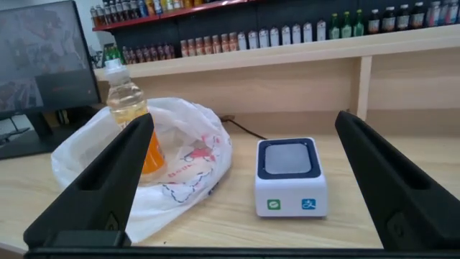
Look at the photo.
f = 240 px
From where the camera stands, is the scanner at column 287, row 176 or the shopping bag at column 180, row 169 closer?
Answer: The scanner.
Does the scanner at column 287, row 176 measure wider than 12 cm across? Return a boolean.
Answer: False
